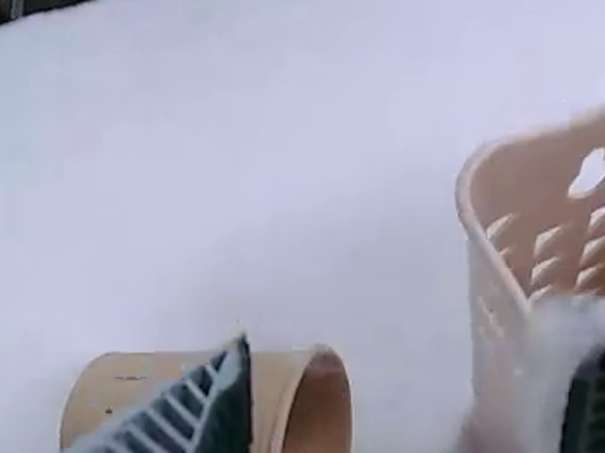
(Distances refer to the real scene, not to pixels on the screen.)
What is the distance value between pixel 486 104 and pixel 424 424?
147mm

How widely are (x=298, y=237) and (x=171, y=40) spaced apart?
5.53 inches

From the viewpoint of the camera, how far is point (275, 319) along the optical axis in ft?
1.053

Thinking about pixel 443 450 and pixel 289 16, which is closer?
pixel 443 450

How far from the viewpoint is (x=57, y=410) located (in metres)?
0.319

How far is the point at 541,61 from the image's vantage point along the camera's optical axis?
0.360 meters

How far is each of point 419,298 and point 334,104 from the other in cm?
10.6

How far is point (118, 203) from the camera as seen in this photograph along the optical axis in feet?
1.188

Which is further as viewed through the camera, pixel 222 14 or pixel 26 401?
pixel 222 14

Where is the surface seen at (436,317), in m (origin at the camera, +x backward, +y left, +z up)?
(-0.310, -0.053, -0.036)

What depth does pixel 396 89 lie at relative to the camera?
0.366m

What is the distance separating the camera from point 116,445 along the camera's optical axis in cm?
10.0

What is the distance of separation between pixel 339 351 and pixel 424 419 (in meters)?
0.042

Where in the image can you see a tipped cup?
(291, 441)

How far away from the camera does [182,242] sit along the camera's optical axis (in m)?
0.346

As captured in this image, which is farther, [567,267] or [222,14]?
[222,14]

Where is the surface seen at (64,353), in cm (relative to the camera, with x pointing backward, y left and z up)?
(-33.1, 10.1, -5.4)

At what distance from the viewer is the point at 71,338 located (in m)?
0.334
